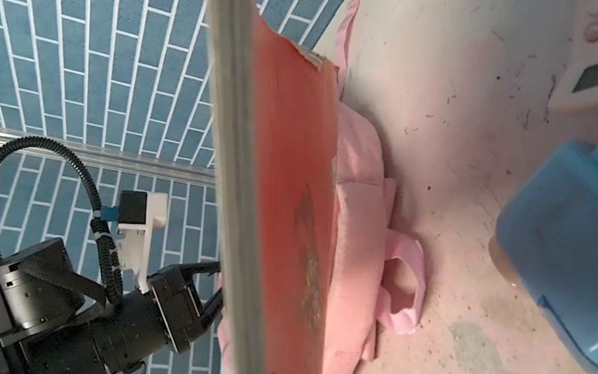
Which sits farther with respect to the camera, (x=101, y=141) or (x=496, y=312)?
(x=101, y=141)

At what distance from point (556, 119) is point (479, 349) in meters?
0.146

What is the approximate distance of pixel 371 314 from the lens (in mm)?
365

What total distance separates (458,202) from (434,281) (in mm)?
60

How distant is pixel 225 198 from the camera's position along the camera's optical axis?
0.207ft

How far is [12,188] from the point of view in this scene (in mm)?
826

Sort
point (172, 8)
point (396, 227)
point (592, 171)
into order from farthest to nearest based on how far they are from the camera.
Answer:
point (172, 8) → point (396, 227) → point (592, 171)

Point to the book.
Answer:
[292, 156]

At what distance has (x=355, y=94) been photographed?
505 mm

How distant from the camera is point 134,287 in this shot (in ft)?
1.319

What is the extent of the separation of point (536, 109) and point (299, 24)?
44.2 centimetres

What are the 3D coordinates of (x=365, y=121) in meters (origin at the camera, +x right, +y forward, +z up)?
(0.066, 0.444, 0.064)

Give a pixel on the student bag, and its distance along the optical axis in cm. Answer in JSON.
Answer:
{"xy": [361, 169], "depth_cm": 40.2}

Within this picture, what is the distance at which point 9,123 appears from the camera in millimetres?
833

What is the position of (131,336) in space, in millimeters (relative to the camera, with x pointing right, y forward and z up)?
(-148, 365, -123)

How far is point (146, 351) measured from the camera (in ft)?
1.232

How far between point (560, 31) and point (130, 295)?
38.5 centimetres

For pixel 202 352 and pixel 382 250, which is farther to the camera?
pixel 202 352

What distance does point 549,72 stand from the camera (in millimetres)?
283
